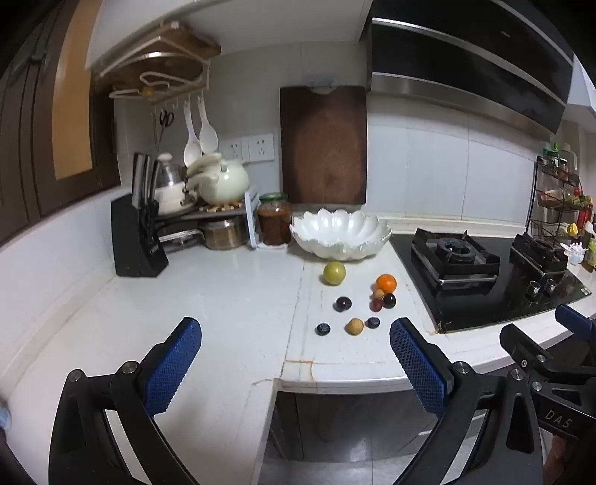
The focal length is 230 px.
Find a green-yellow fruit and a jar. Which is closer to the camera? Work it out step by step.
Green-yellow fruit: at (334, 273), depth ≈ 46.5 cm
Jar: at (274, 213), depth ≈ 62.7 cm
Compare the depths: 46.5 < 62.7
Closer: green-yellow fruit
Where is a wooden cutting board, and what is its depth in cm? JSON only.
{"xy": [323, 128], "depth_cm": 62.0}
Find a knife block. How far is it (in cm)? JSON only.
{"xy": [139, 254], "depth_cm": 50.9}
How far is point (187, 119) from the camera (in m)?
0.564
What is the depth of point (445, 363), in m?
0.067
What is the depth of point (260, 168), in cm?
72.8
